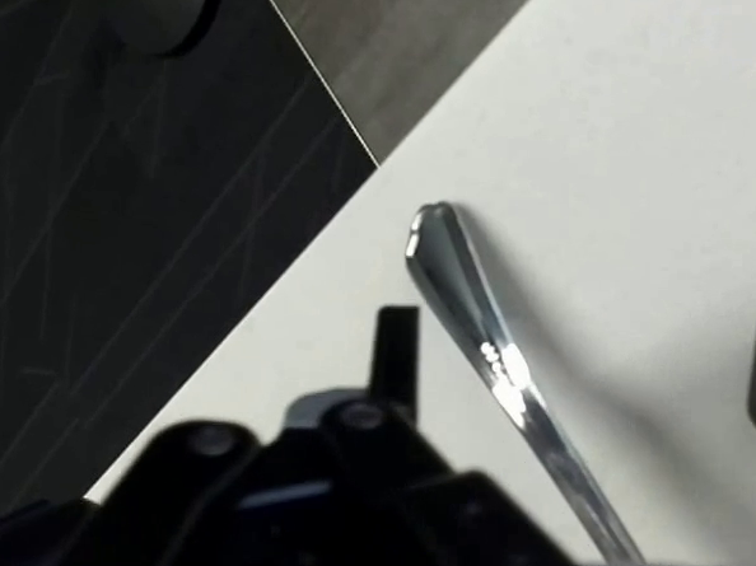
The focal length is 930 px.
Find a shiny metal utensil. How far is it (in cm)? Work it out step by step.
Location: (442, 263)
Edge pixels: (417, 213), (596, 546)
Apparent span = √((596 − 417)² + (546 − 213)²) = 378 px
Physical span ≈ 8.3 cm
Depth = focal length × physical span / apparent span = 930 × 8.3 / 378 = 20.4 cm
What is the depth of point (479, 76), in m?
0.203
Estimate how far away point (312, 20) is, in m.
1.478
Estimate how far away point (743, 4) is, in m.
0.165
